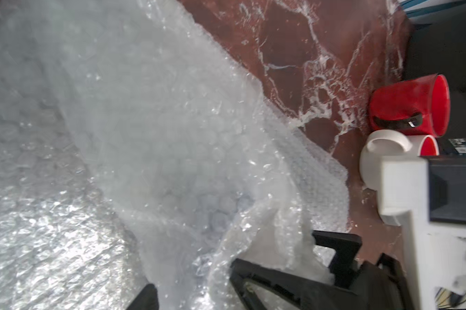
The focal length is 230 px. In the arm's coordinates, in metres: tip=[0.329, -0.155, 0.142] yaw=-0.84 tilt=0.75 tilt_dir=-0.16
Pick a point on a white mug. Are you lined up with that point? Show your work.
White mug: at (387, 141)
Going straight down, the gripper lands at: (141, 221)
Offset right in the image ~ 0.337 m
Offset up in the image ~ 0.069 m
Image right, in the arm's axes = (cos(yaw), sin(yaw)) = (cos(-0.84), sin(-0.84)) = (0.667, -0.745)
Image up, in the arm's axes = (-sin(yaw), cos(yaw)) = (0.745, 0.667)
Move = offset right * image right + offset up * image up = 0.337 * (0.667, -0.745) + 0.069 * (0.745, 0.667) = (0.276, -0.205) m
New position = tip + move = (0.329, -0.155) + (0.276, -0.205) = (0.605, -0.360) m
Length of the move = sqrt(0.276**2 + (-0.205)**2) = 0.344 m
Lined up (within 0.02 m)? 0.344 >= 0.02, so no
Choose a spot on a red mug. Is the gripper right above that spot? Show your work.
Red mug: at (408, 105)
Going straight down, the gripper lands at: (141, 221)
Offset right in the image ~ 0.358 m
Offset up in the image ~ 0.117 m
Image right, in the arm's axes = (cos(yaw), sin(yaw)) = (cos(-0.84), sin(-0.84)) = (0.667, -0.745)
Image up, in the arm's axes = (-sin(yaw), cos(yaw)) = (0.745, 0.667)
Move = offset right * image right + offset up * image up = 0.358 * (0.667, -0.745) + 0.117 * (0.745, 0.667) = (0.326, -0.189) m
New position = tip + move = (0.329, -0.155) + (0.326, -0.189) = (0.655, -0.344) m
Length of the move = sqrt(0.326**2 + (-0.189)**2) = 0.377 m
Lined up (within 0.02 m)? 0.377 >= 0.02, so no
